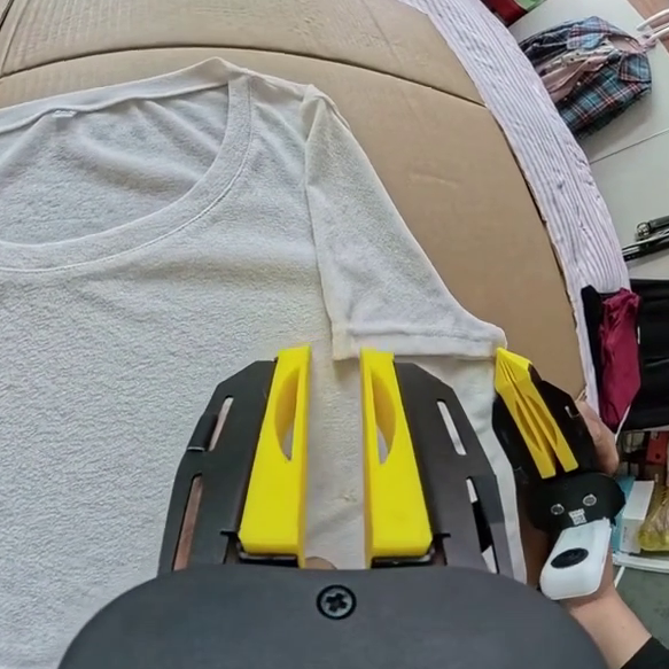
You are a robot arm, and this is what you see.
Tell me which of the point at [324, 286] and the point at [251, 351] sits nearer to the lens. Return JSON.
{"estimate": "point at [251, 351]"}
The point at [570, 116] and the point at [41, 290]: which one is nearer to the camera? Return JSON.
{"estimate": "point at [41, 290]"}
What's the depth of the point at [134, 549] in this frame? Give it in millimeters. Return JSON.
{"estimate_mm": 182}
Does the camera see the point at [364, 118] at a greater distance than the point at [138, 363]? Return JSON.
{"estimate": true}
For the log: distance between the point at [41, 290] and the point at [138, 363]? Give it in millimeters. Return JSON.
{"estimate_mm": 97}
